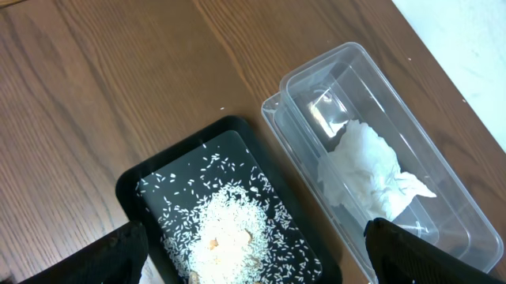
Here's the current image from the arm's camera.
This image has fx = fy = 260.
How far must you still advance to be level with the black tray @ [168, 162] in inches? It's 9.3 inches.
How far must you still advance to be level with the white napkin @ [383, 188] in inches? It's 9.1 inches.
How far to the left or right of where the gripper is pointing is the black tray @ [168, 162] in inches? 4.7 inches to the left or so.
distance left right from fingers to the white napkin @ [383, 188] in inches? 7.3 inches to the right.
